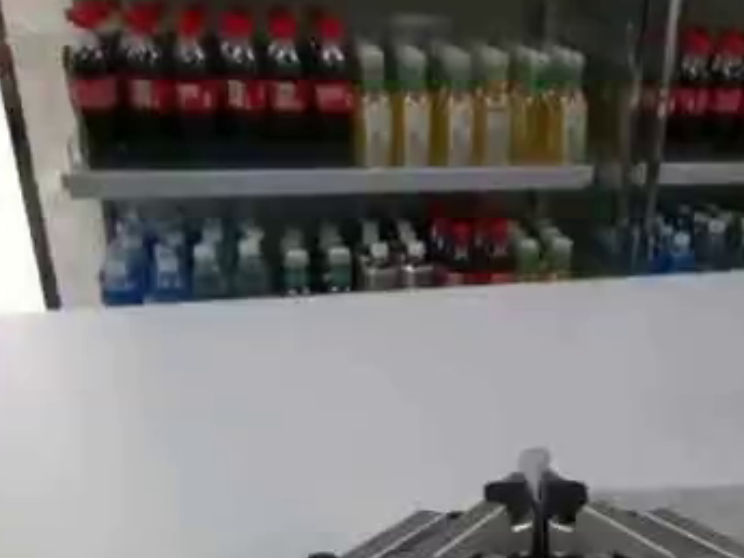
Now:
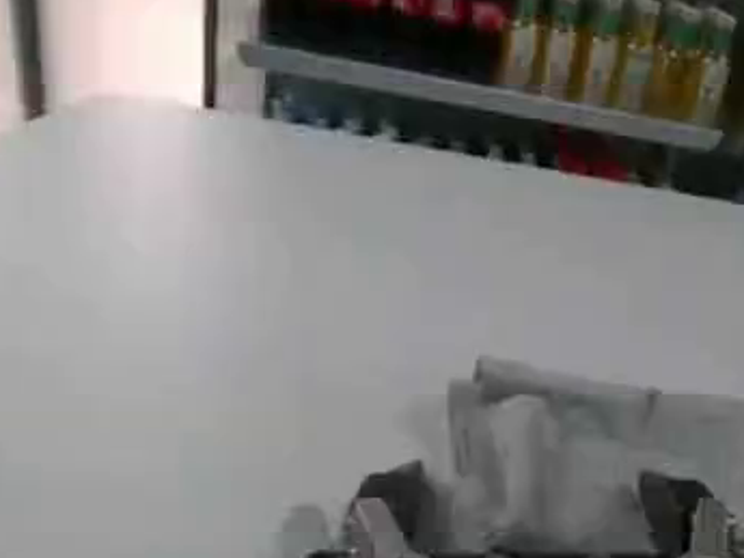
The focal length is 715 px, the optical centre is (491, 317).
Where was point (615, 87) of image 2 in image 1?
[479, 144]
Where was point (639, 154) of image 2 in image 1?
[516, 202]
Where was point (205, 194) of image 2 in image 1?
[65, 458]
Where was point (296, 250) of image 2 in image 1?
[205, 522]
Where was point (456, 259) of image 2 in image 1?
[403, 466]
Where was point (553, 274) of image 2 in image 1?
[518, 451]
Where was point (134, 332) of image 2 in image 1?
out of view
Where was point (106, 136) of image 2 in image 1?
out of view
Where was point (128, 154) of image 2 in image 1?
out of view
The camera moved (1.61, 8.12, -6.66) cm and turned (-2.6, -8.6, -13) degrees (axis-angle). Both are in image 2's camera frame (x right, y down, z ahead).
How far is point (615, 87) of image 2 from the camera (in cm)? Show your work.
In image 1: (479, 144)
Lens distortion: small
Without the rotation = (479, 144) rotated by (2.6, 8.6, 13) degrees = (631, 121)
Disparity in y = 121 - 87 = 34 px
Pixels from centre = 121 - 317 = -196 px
Depth = (focal length × move down - pixels from centre × move ahead) / disparity = (715 × 8.12 - (-196) × (-6.66)) / 34 = (5805.8 - 1305.36) / 34 = 4500.44 / 34 = 132.4 cm
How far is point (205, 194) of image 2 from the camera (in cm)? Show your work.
In image 1: (65, 458)
Lens distortion: small
Without the rotation = (65, 458) rotated by (2.6, 8.6, 13) degrees = (185, 336)
Disparity in y = 336 - 194 = 142 px
Pixels from centre = 336 - 317 = 19 px
Depth = (focal length × move down - pixels from centre × move ahead) / disparity = (715 × 8.12 - 19 × (-6.66)) / 142 = (5805.8 - (-126.54)) / 142 = 5932.34 / 142 = 41.8 cm
